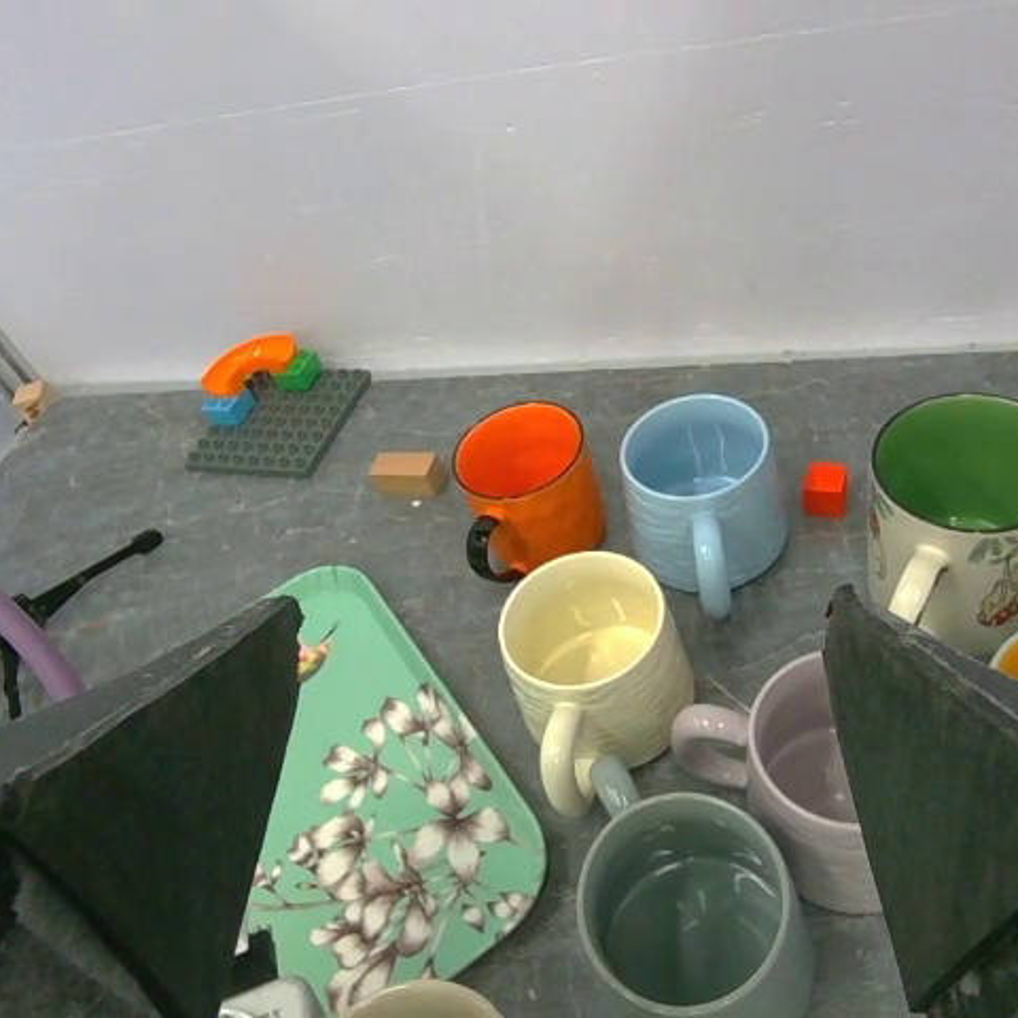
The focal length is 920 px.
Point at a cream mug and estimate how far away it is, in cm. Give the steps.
Location: (590, 641)
Edge pixels: (562, 556), (629, 766)
Size in the image = √((629 − 562)² + (766 − 556)²) = 220 px
True size ≈ 12.1 cm
Distance from the camera = focal length × true size / size in the image = 920 × 12.1 / 220 = 50.6 cm
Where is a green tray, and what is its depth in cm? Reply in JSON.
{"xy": [397, 881], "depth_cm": 49.5}
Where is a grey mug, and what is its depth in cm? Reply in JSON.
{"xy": [696, 942], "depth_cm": 44.2}
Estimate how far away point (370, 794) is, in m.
0.534
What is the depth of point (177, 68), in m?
0.677
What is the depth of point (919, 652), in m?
0.113
